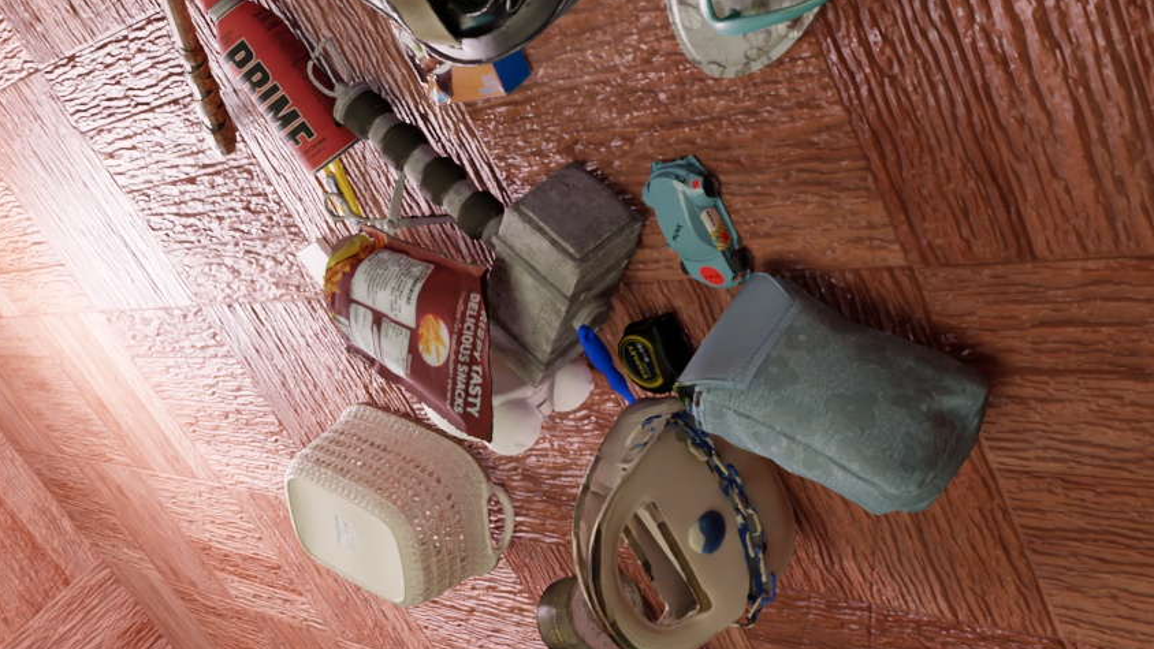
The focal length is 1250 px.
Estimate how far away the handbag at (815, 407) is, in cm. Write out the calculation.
Endpoints: (704, 337), (962, 466)
True size: about 19.4 cm
Size in the image = sqrt((962 - 704)^2 + (466 - 337)^2) = 288 px
Distance from the camera = focal length * true size / size in the image = 1250 * 19.4 / 288 = 84.2 cm
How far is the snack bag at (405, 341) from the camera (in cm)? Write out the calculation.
Endpoints: (334, 245), (487, 441)
True size: about 20.2 cm
Size in the image = sqrt((487 - 334)^2 + (441 - 245)^2) = 249 px
Distance from the camera = focal length * true size / size in the image = 1250 * 20.2 / 249 = 101.4 cm
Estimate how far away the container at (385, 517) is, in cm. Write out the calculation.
Endpoints: (301, 450), (495, 567)
True size: about 25.2 cm
Size in the image = sqrt((495 - 301)^2 + (567 - 450)^2) = 227 px
Distance from the camera = focal length * true size / size in the image = 1250 * 25.2 / 227 = 138.8 cm
